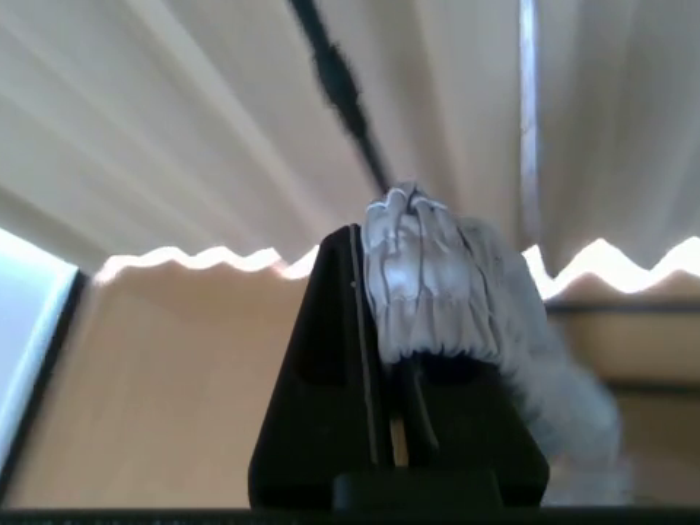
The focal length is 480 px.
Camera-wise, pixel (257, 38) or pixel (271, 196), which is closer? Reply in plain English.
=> Pixel (257, 38) is in front.
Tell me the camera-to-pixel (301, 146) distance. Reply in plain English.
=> Somewhere near 0.808m.
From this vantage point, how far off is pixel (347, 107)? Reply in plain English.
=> About 0.431m from the camera.
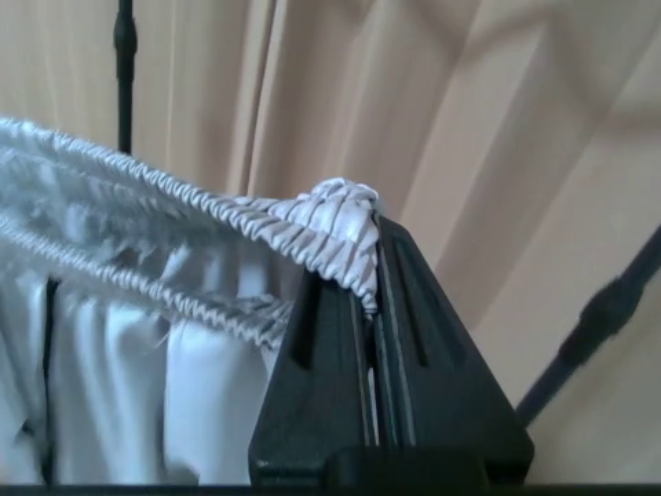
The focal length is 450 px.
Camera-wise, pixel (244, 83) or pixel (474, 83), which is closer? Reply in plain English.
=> Pixel (474, 83) is in front.
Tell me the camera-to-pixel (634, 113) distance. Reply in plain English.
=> Somewhere near 0.507m.
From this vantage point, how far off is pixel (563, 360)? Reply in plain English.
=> About 0.409m from the camera.
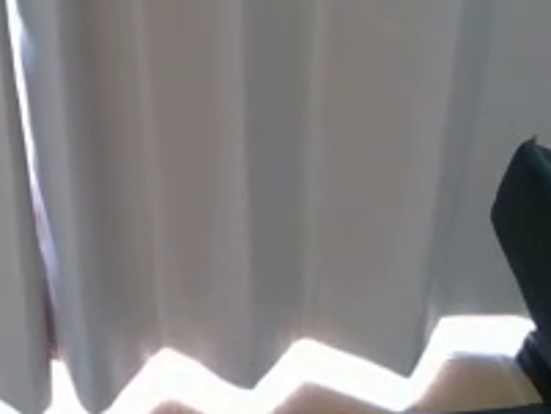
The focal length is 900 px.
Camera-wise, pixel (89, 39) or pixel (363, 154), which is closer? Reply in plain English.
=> Pixel (89, 39) is in front.
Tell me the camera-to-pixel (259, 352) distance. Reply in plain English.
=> Somewhere near 1.036m.
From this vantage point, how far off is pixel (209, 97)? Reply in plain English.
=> About 0.846m from the camera.
